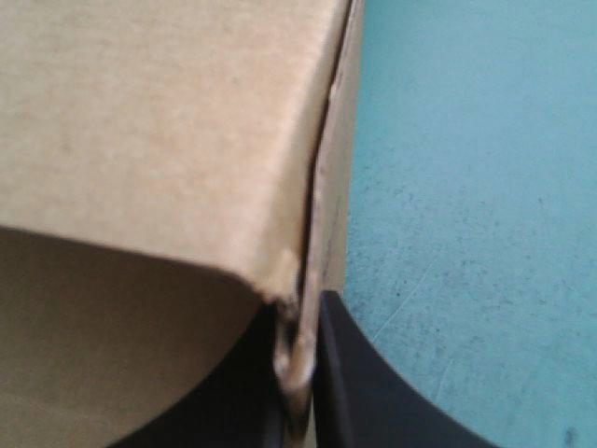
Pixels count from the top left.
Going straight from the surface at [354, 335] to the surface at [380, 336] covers 8.2 inches.
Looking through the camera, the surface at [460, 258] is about 12.0 inches away.
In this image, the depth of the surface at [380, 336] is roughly 11.4 inches.
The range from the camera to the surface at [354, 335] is 3.7 inches.
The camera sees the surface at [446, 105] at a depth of 14.1 inches.
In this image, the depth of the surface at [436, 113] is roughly 14.0 inches.
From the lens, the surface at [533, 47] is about 14.8 inches away.
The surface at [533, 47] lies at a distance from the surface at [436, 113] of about 4.0 inches.
